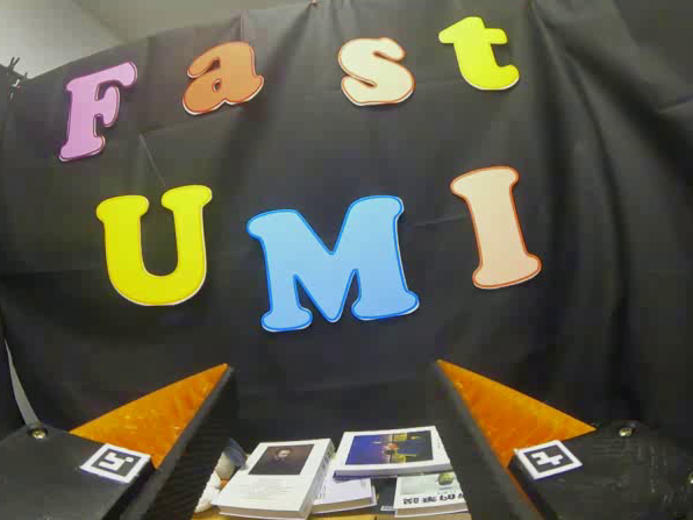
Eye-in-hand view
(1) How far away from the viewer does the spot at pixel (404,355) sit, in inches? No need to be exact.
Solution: It's roughly 34 in from the lens.
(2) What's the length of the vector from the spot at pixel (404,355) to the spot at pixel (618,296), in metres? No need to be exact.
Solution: It's about 0.54 m.
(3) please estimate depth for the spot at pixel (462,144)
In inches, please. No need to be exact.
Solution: About 34 in from the camera.
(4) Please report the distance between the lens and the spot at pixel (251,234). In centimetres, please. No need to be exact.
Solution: I'd say 88 cm.
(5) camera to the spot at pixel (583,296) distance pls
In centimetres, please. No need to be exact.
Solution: Estimated at 79 cm.
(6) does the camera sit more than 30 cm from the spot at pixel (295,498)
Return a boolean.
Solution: true
